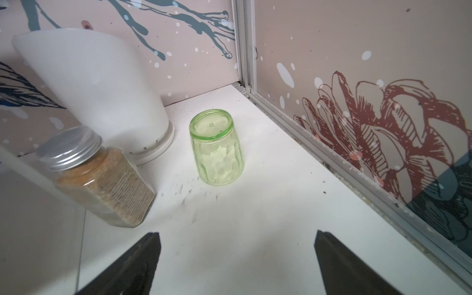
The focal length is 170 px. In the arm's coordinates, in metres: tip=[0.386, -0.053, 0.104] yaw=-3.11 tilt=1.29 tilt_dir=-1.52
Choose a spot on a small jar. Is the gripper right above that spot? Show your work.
Small jar: pixel (97, 176)
Going straight down, the gripper lands at: (245, 280)
Offset right in the image ≈ -0.129 m
Offset up in the image ≈ 0.056 m
Image right, in the arm's axes = (cos(yaw), sin(yaw)) = (cos(-3.11), sin(-3.11)) = (-1.000, -0.032)
Image up, in the arm's axes = (-sin(yaw), cos(yaw)) = (0.032, -1.000)
Move = offset right * image right + offset up * image up = -0.129 * (-1.000, -0.032) + 0.056 * (0.032, -1.000) = (0.131, -0.052) m
Goal = tip + move = (0.386, -0.053) + (0.131, -0.052) = (0.517, -0.105) m
Distance to move = sqrt(0.131^2 + (-0.052)^2) = 0.141 m
Lined up (within 0.02 m)? 0.141 >= 0.02, so no
